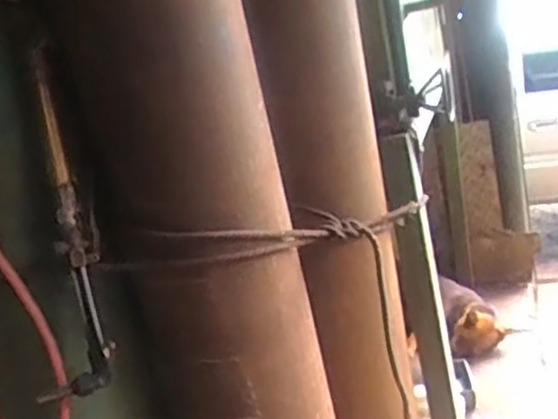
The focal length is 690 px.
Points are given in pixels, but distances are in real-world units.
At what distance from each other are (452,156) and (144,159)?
1434 mm

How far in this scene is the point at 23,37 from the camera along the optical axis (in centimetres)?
78.0

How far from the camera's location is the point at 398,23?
1192 millimetres

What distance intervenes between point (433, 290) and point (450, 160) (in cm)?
93.2

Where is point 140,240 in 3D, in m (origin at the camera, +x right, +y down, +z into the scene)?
(-0.167, 0.037, 0.840)

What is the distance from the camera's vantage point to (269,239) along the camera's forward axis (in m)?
0.85

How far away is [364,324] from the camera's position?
1059 mm

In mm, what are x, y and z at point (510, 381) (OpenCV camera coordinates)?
(617, 457, 1824)

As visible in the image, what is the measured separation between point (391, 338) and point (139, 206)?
1.539 feet

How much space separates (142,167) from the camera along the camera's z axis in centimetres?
83.3

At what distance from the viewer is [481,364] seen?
181.9cm

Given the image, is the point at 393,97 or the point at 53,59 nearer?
the point at 53,59

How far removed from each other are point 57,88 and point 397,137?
55.1 cm

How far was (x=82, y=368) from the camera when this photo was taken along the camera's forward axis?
0.87 m

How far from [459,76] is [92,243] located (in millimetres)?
1686

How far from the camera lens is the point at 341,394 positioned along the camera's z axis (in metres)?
1.12

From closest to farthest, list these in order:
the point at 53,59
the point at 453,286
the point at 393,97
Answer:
1. the point at 53,59
2. the point at 393,97
3. the point at 453,286

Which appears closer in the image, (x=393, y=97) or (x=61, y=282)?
(x=61, y=282)

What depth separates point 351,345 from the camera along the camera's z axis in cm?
107.9

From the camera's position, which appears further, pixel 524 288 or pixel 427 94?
pixel 524 288

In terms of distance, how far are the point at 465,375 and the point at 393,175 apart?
737 millimetres

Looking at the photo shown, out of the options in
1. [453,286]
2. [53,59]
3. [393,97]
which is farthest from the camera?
[453,286]

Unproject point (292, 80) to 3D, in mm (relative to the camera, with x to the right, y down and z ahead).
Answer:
(20, -190, 1019)
